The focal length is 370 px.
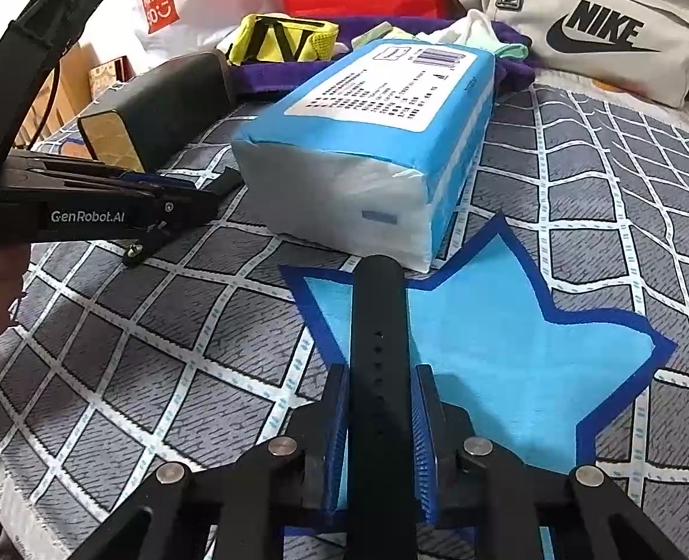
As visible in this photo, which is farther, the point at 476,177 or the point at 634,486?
the point at 476,177

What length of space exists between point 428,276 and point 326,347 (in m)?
0.053

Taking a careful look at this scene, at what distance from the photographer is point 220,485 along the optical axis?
0.225 ft

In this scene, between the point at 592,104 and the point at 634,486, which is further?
the point at 592,104

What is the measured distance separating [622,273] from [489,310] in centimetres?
6.5

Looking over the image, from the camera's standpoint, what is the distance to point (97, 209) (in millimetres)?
110

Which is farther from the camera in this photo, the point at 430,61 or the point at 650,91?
the point at 650,91

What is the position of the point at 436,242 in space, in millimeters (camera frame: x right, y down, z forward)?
(38, -15, 148)

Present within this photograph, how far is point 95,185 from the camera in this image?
0.121m

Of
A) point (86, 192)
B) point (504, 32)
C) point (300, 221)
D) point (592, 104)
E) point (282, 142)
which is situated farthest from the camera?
point (504, 32)

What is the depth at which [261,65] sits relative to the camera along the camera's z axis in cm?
27.7

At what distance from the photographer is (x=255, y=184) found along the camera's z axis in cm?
16.1

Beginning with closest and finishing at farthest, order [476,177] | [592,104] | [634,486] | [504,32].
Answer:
[634,486] < [476,177] < [592,104] < [504,32]

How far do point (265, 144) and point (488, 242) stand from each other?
0.354 feet

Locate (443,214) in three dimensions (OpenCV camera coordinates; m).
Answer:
(0.042, -0.028, 0.153)

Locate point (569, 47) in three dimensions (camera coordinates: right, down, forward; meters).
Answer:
(0.246, -0.268, 0.297)

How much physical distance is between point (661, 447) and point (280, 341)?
14.9cm

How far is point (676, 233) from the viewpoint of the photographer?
0.142m

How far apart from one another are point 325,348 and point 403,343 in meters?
0.029

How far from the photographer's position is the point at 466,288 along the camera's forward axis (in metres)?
0.144

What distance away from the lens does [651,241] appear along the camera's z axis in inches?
5.36

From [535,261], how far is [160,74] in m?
0.301

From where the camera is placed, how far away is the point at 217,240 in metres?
0.185
